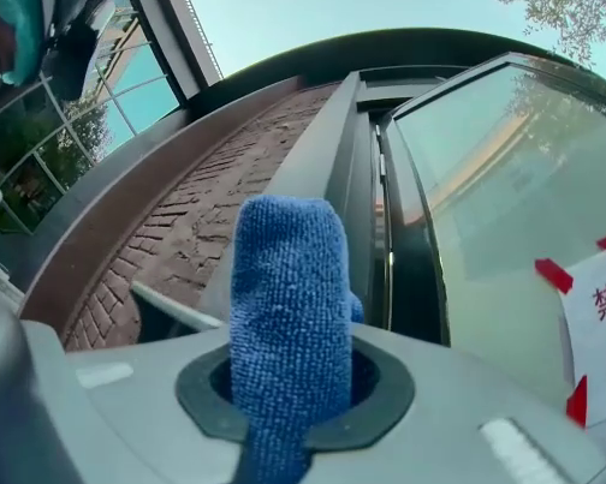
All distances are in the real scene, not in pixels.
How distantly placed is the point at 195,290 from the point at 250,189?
0.371m

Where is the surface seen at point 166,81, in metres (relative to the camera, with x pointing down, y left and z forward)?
(-4.263, 3.664, 3.079)

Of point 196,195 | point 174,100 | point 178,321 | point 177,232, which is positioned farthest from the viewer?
point 174,100

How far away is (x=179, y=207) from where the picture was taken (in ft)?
2.212

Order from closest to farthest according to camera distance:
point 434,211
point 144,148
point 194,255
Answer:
point 434,211 < point 194,255 < point 144,148

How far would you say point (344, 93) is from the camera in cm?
81.1

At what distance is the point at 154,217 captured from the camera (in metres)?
0.697

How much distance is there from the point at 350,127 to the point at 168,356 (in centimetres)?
62.0

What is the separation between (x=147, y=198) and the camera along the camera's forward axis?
2.473 ft

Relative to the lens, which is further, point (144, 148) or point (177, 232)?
point (144, 148)

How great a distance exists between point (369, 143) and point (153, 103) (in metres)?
5.508

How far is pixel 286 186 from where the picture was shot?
304 mm

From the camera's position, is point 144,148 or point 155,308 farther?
point 144,148

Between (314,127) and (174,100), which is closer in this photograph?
(314,127)

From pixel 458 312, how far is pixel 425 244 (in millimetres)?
142

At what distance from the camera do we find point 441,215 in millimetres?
329

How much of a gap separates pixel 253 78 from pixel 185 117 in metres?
2.112

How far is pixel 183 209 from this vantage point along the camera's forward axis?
2.122 feet

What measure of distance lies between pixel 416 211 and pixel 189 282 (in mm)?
555

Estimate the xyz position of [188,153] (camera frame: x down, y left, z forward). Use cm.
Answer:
(-54.9, 71.8, 94.2)

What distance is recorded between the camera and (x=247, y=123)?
54.23 inches

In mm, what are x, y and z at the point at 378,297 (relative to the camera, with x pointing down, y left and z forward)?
(97, -131, 301)

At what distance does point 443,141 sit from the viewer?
440 millimetres
